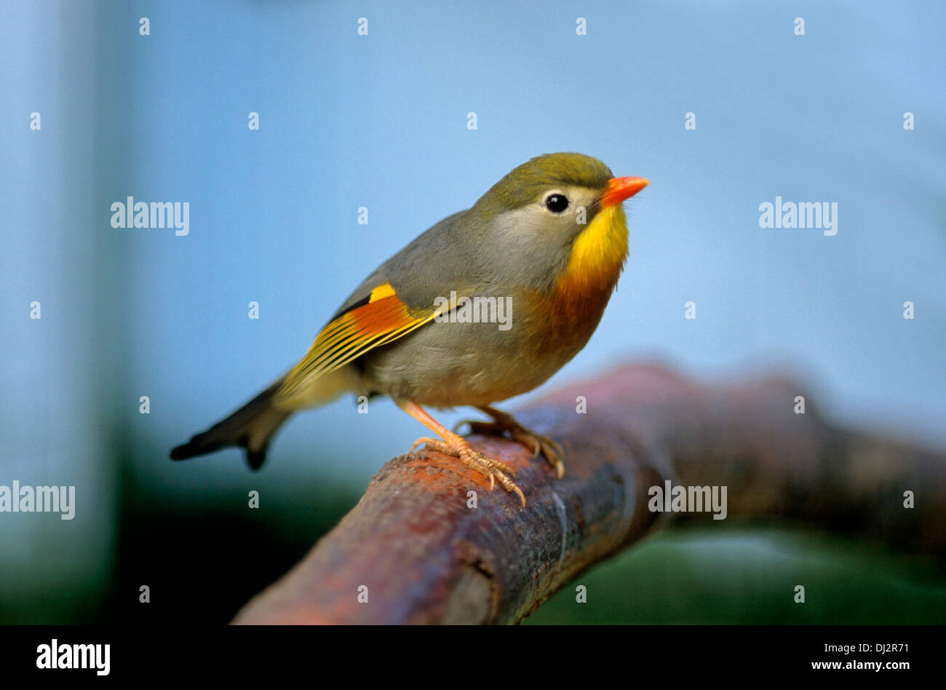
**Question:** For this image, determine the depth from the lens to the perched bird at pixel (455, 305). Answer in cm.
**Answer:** 27.3 centimetres

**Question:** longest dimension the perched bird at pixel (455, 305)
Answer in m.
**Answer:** 0.133 metres

